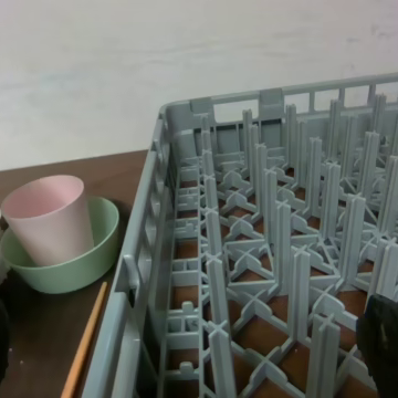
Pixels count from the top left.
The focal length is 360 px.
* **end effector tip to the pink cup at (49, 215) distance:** 23.0 cm.
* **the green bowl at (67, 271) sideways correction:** Left: 9.8 cm.
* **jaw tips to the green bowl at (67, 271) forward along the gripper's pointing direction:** 18.6 cm.
